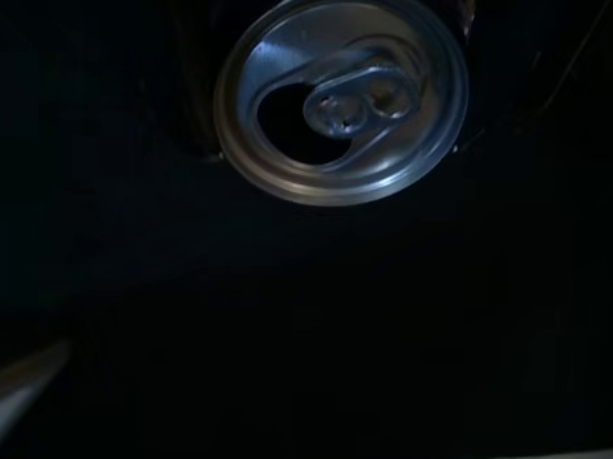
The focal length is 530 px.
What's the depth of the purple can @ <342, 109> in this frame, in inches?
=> 3.5
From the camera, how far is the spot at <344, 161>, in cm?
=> 9.5
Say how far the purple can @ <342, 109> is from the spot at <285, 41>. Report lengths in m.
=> 0.016
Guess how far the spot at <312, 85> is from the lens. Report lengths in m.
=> 0.087
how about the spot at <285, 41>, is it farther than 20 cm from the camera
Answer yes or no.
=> no
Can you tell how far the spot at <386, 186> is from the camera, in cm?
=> 10.1
